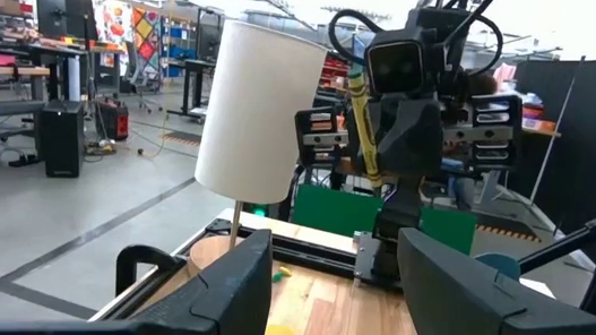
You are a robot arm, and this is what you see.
Of point (492, 331) and point (127, 59), the shallower in depth is point (492, 331).
The camera sees point (314, 206) at a depth of 1.70 metres.
Seen from the camera, of point (22, 0) and point (48, 163) the further one is point (22, 0).
Checking point (276, 198) against point (516, 83), the one with less depth is point (276, 198).
distance from point (276, 198) to point (314, 206) is roughly 1.14 metres
A straight line from point (516, 83) to point (127, 59) would be 5.36 metres long.
